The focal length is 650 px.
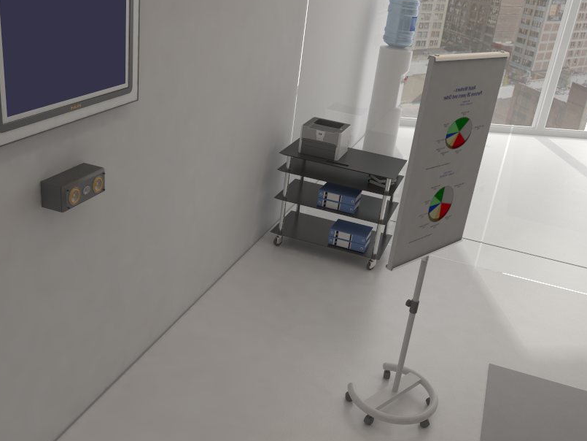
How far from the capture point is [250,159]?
5100mm

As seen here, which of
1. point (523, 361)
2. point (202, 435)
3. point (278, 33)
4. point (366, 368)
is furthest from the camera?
point (278, 33)

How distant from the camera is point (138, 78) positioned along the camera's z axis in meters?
3.18

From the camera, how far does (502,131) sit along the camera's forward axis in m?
5.31

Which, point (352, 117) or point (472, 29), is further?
point (352, 117)

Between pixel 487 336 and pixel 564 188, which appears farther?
pixel 564 188

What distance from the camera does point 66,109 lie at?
107 inches

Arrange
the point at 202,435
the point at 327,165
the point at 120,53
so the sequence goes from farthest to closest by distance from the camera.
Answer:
the point at 327,165, the point at 202,435, the point at 120,53

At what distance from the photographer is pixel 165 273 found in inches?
162

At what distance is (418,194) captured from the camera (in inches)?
124

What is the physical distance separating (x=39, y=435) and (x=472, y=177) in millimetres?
2591

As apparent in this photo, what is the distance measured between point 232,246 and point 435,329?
171 centimetres

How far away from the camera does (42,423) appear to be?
3182mm

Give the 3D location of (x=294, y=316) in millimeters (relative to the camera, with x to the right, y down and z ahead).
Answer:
(11, 696, 4676)

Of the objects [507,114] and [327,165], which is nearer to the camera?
[507,114]

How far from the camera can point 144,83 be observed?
3343 mm

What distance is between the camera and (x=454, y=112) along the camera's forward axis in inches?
123

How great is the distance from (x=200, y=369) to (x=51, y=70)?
2.11 metres

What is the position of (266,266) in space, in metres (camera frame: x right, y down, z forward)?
(-0.22, 0.38, 5.32)

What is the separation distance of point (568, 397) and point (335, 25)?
3401mm

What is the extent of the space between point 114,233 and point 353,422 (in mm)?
1714

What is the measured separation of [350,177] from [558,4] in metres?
2.05

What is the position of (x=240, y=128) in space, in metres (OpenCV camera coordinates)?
(-0.38, -0.67, 4.75)
